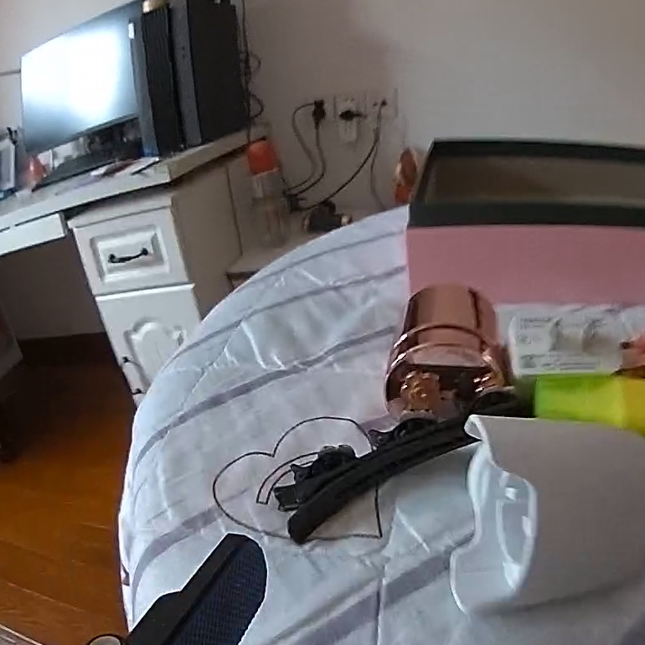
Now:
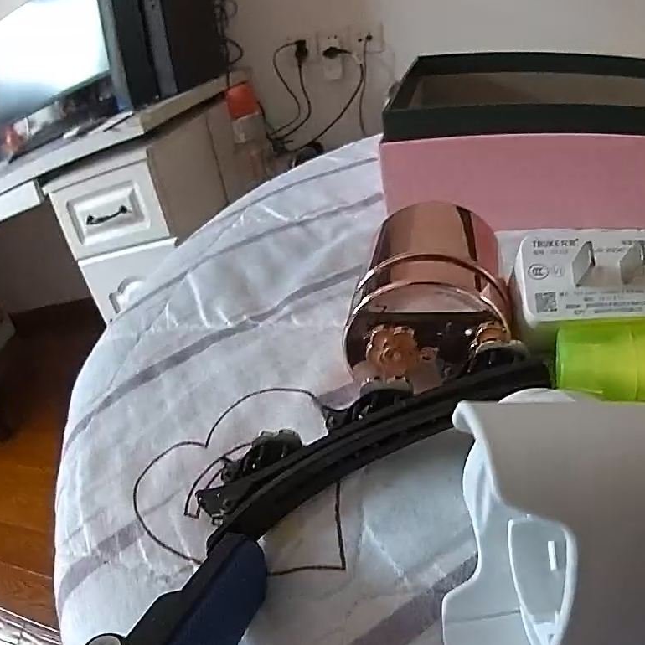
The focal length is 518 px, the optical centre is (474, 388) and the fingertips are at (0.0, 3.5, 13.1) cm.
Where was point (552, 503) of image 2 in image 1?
[529, 472]
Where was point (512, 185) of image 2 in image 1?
[510, 267]
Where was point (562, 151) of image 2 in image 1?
[553, 241]
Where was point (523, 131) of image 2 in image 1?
[521, 224]
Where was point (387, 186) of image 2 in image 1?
[410, 265]
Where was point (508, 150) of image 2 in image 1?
[509, 239]
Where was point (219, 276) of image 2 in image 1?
[269, 327]
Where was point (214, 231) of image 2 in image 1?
[259, 288]
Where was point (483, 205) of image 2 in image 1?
[487, 284]
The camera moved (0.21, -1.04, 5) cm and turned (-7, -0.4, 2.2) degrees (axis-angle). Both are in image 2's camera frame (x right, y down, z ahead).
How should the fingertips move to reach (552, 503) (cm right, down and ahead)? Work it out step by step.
Match in image 1: (529, 472)
Lens distortion: small
Corrected for the turn = (529, 472) rotated by (7, 0.4, -2.2) degrees = (534, 406)
Parallax in y = 406 − 503 = -97 px
Pixels from centre = 406 − 388 = 18 px
Depth = (focal length × move down − pixels from centre × move ahead) ÷ parallax = (518 × (-1.04) − 18 × 5) ÷ (-97) = (-538.72 − 90) ÷ (-97) = -628.72 ÷ (-97) = 6.5 cm
Right of the camera = (x − centre x) × depth ÷ focal length = (552 − 474) × 6.5 ÷ 518 = 1.0 cm
Down from the camera = (y − centre y) × depth ÷ focal length = (503 − 388) × 6.5 ÷ 518 = 1.4 cm
From the fingertips = (right, down, depth) − fingertips = (1.0, 1.4, 6.5) − (0.0, 3.5, 13.1) = (1.0, -2.1, -6.6) cm
Would the fingertips close on that exact spot? no
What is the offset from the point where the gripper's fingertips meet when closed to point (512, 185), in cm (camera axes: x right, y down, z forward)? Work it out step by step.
Match in image 1: (510, 267)
Lens distortion: too large to triangulate
Depth by eye ≈ 20.4 cm
Right of the camera ≈ 1.6 cm
Down from the camera ≈ -8.5 cm
From the fingertips = (right, down, depth) − fingertips = (1.6, -8.5, 20.4) − (0.0, 3.5, 13.1) = (1.6, -12.0, 7.3) cm
Would the fingertips close on that exact spot? no
